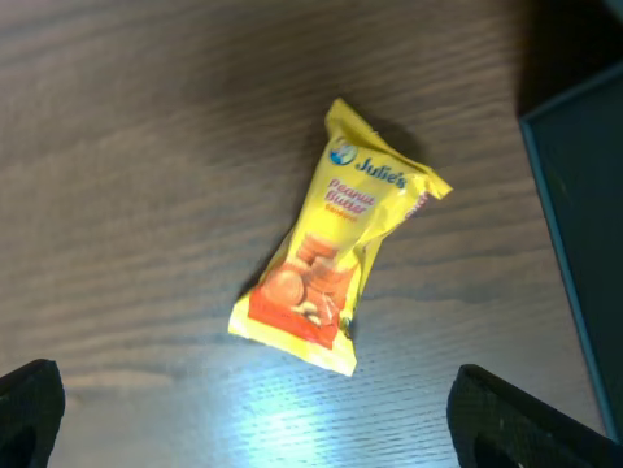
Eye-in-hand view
What side-to-side motion aligns the claw with the yellow packet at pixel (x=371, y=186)?
right by 5 centimetres
Find the gripper-frame vertical offset from the pointing axis to the yellow packet.
up by 1 centimetre
How far does the arm still need to advance before the fingertips are even with the yellow packet?
about 11 centimetres
